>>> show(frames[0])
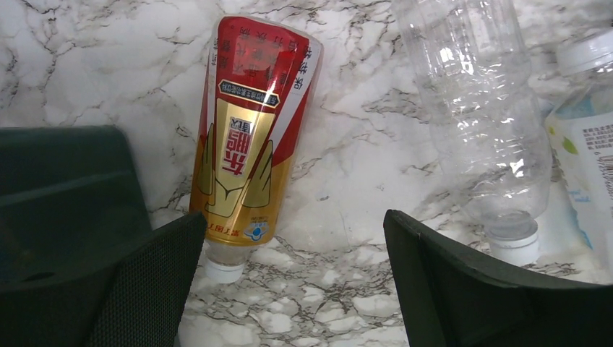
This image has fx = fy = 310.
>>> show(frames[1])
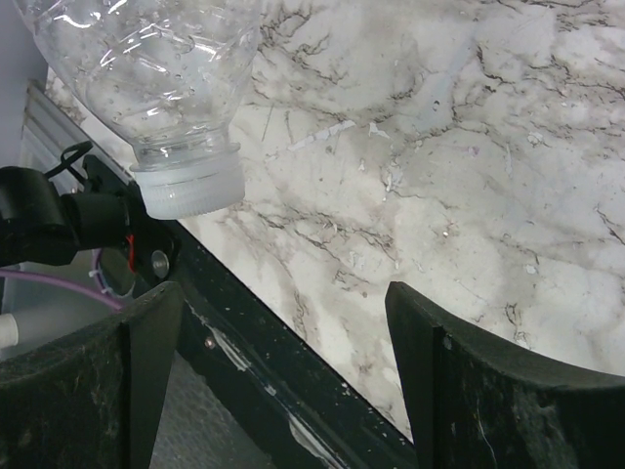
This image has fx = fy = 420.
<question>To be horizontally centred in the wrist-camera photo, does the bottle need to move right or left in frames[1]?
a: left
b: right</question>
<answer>b</answer>
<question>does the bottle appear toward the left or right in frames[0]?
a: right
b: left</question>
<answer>a</answer>
